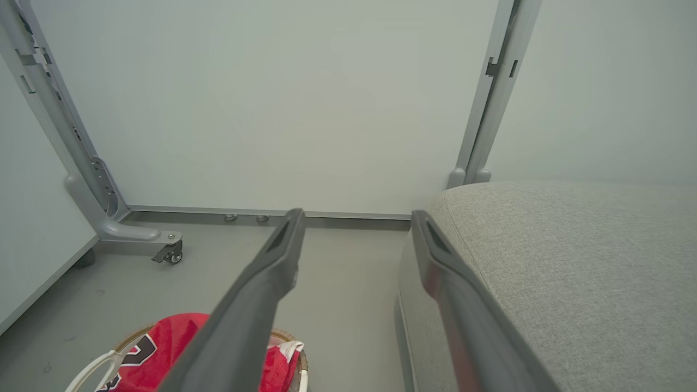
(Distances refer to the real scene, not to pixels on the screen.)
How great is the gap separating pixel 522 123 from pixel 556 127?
0.285 ft

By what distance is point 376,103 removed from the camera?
61.7 cm

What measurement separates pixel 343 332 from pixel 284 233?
21.41 inches

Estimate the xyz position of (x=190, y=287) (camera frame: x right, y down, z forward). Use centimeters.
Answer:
(-38.6, 22.6, 64.4)

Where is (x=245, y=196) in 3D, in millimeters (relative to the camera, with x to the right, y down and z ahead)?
(-293, 4, 760)

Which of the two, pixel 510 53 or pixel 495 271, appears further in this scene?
pixel 510 53

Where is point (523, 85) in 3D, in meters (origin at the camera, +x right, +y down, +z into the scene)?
(0.392, -0.248, 0.588)

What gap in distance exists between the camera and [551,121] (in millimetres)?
629

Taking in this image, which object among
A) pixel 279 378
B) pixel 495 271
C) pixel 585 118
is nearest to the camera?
pixel 495 271

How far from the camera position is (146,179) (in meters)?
0.729

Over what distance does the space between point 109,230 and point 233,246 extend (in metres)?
0.303

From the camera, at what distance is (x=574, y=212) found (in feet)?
1.111

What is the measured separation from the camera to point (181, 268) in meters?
0.695

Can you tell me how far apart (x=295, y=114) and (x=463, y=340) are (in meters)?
0.629

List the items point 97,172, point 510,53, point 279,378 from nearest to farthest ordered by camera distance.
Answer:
point 279,378, point 510,53, point 97,172

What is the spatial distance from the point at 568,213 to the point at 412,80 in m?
0.402

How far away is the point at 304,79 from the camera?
23.16 inches

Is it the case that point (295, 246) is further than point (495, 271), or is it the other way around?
point (495, 271)

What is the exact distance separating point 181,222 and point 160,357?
0.540 metres

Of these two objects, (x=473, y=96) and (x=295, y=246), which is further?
(x=473, y=96)

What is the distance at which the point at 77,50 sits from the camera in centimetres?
54.9

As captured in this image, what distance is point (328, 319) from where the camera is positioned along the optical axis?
0.587 m

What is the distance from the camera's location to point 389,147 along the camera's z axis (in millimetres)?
675
